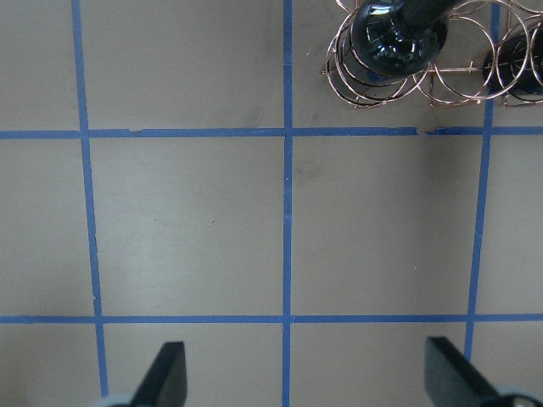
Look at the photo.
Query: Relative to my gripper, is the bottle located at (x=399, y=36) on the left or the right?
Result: right
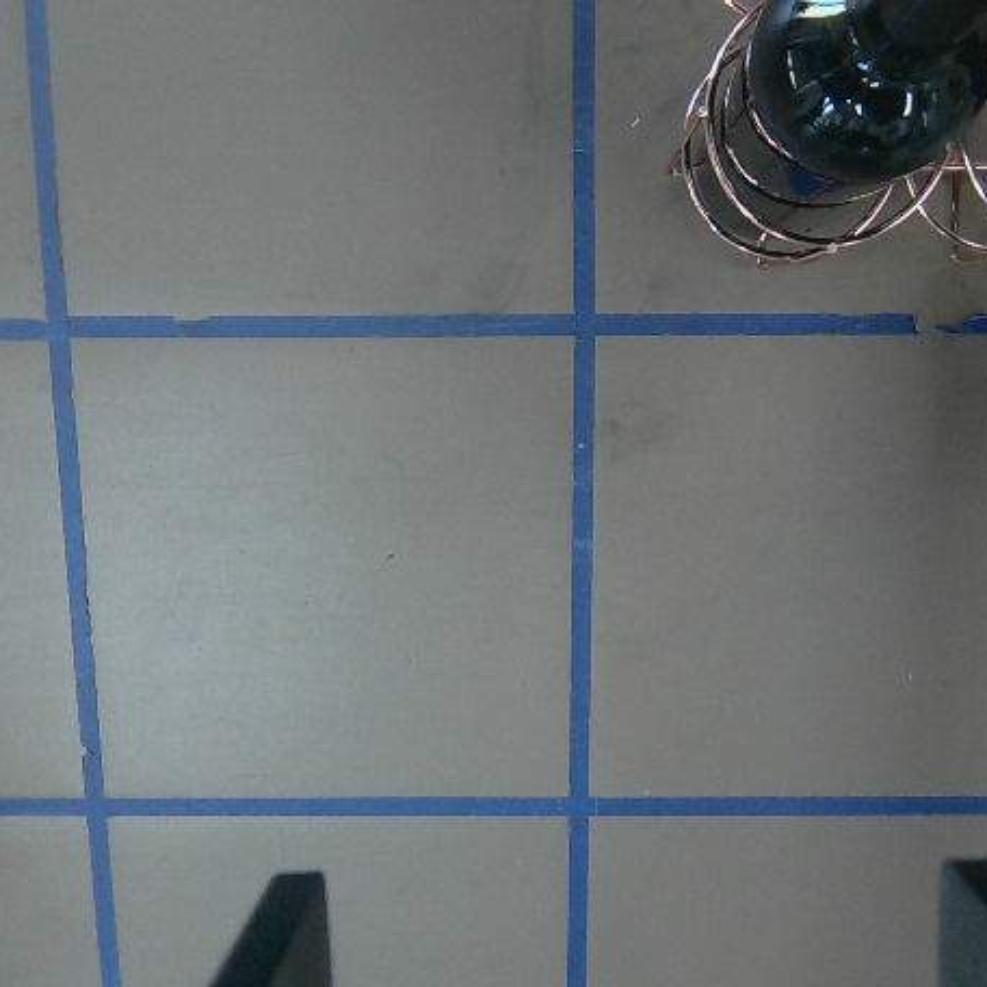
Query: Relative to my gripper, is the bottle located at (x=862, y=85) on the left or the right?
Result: right
